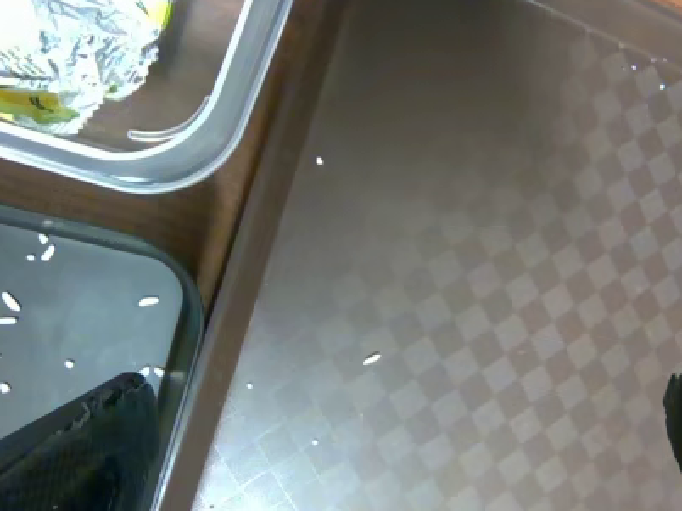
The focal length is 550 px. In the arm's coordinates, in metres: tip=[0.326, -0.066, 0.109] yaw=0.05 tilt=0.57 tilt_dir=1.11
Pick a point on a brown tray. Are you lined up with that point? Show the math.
Brown tray: at (575, 207)
Going straight down, the gripper lands at: (312, 307)
Offset right in the image ≈ 0.111 m
Offset up in the image ≈ 0.038 m
Image right, in the arm's axes = (cos(yaw), sin(yaw)) = (cos(0.05), sin(0.05)) = (0.999, 0.050)
Image up, in the arm's axes = (-sin(yaw), cos(yaw)) = (-0.050, 0.999)
Move = offset right · image right + offset up · image up = 0.111 · (0.999, 0.050) + 0.038 · (-0.050, 0.999) = (0.109, 0.044) m
New position = tip + move = (0.326, -0.066) + (0.109, 0.044) = (0.435, -0.022) m
Distance to move = √(0.109² + 0.044²) = 0.118 m
Lined up (within 0.02 m)? 0.118 ≥ 0.02, so no
